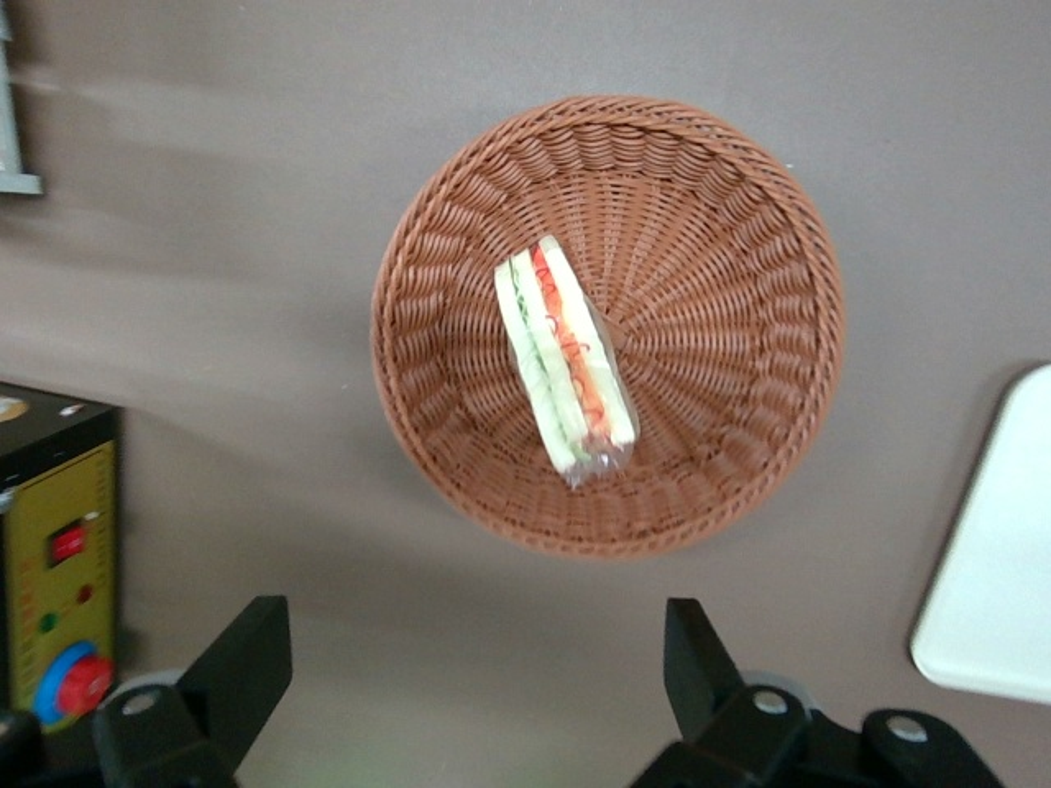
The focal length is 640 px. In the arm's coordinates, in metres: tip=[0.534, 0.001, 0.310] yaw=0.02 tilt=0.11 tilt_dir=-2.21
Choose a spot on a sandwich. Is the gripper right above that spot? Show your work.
Sandwich: at (562, 366)
Where the gripper would land: (530, 405)
Offset right in the image ≈ 0.018 m
Offset up in the image ≈ 0.021 m
Image right, in the arm's axes = (cos(yaw), sin(yaw)) = (cos(0.02), sin(0.02)) = (1.000, 0.020)
Image up, in the arm's axes = (-sin(yaw), cos(yaw)) = (-0.020, 1.000)
Move = offset right · image right + offset up · image up = 0.018 · (1.000, 0.020) + 0.021 · (-0.020, 1.000) = (0.018, 0.021) m
Goal = tip + move = (0.534, 0.001) + (0.018, 0.021) = (0.552, 0.022) m
Length of the move = √(0.018² + 0.021²) = 0.028 m
Lined up (within 0.02 m)? 0.028 ≥ 0.02, so no
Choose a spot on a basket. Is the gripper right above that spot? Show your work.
Basket: at (723, 215)
Where the gripper would land: (530, 405)
Offset right in the image ≈ 0.120 m
Offset up in the image ≈ 0.105 m
Image right, in the arm's axes = (cos(yaw), sin(yaw)) = (cos(0.02), sin(0.02)) = (1.000, 0.020)
Image up, in the arm's axes = (-sin(yaw), cos(yaw)) = (-0.020, 1.000)
Move = offset right · image right + offset up · image up = 0.120 · (1.000, 0.020) + 0.105 · (-0.020, 1.000) = (0.118, 0.107) m
Goal = tip + move = (0.534, 0.001) + (0.118, 0.107) = (0.652, 0.108) m
Length of the move = √(0.118² + 0.107²) = 0.159 m
Lined up (within 0.02 m)? 0.159 ≥ 0.02, so no
